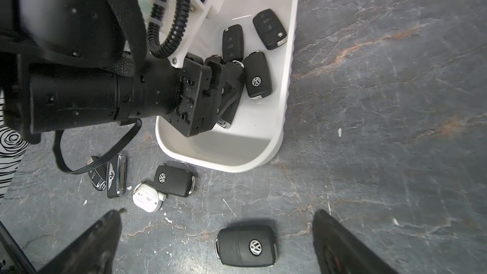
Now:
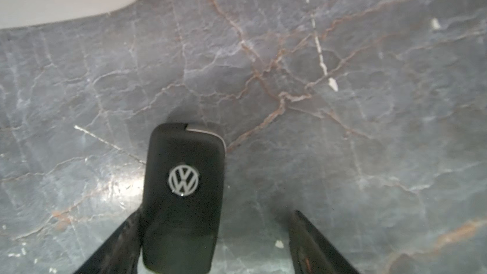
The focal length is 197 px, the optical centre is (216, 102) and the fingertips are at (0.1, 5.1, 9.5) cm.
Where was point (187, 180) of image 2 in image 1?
[257, 248]
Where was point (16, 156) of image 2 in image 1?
[200, 201]
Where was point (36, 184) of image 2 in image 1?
[202, 215]
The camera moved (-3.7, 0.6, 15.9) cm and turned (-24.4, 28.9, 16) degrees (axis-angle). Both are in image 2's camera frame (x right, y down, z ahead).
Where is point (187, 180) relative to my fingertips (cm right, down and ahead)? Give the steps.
Same point in image 1: (257, 248)
Lens distortion: small, but non-square pixels can throw off triangulation
Estimated depth ≈ 7.7 cm
Right of the camera ≈ -1.1 cm
Down from the camera ≈ 2.9 cm
Offset = (right, down, depth) - fingertips = (-1.1, 2.9, 7.7) - (0.1, 5.1, 9.5) = (-1.2, -2.2, -1.8) cm
Between the fingers? no
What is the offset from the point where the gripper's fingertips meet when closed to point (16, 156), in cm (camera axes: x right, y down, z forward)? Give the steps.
Same point in image 1: (200, 201)
Lens distortion: small
Corrected for the turn = (200, 201) rotated by (24.4, -28.9, -16) degrees = (114, 131)
Shift in x = 114 - 16 = 98 px
Pixels from centre = 114 - 216 = -102 px
Depth = (focal length * move right - pixels from centre * move ahead) / shift = (197 * (-3.7) - (-102) * 15.9) / 98 = (-728.9 - (-1621.8)) / 98 = 892.9 / 98 = 9.1 cm
Right of the camera ≈ -9.3 cm
Down from the camera ≈ 2.3 cm
Offset = (right, down, depth) - fingertips = (-9.3, 2.3, 9.1) - (0.1, 5.1, 9.5) = (-9.4, -2.8, -0.4) cm
Between the fingers? no
